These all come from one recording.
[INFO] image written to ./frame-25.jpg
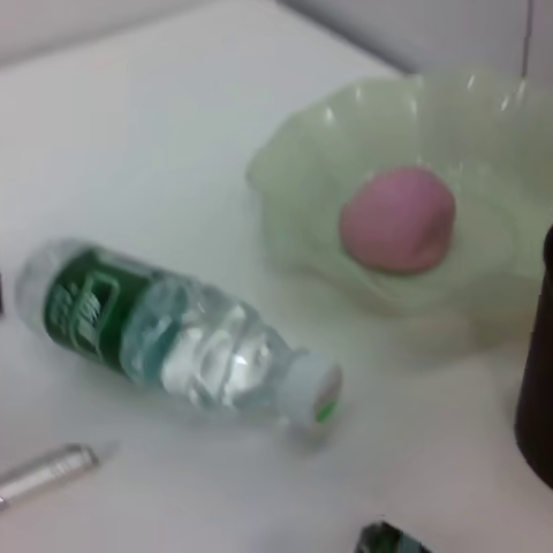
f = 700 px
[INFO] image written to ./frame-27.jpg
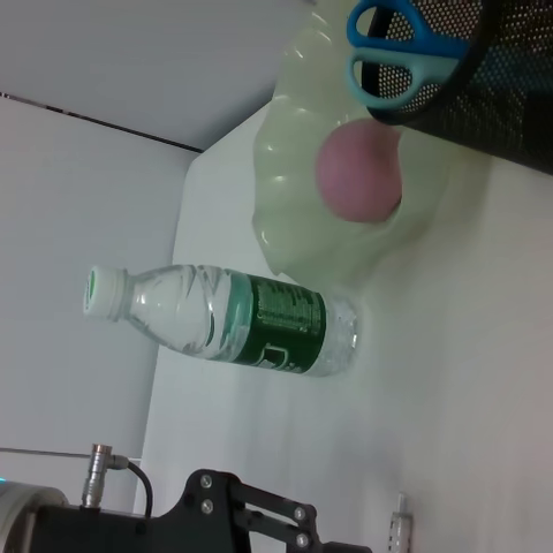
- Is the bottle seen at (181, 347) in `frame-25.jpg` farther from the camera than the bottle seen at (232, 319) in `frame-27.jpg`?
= no
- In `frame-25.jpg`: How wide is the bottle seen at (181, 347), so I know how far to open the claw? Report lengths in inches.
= 2.2
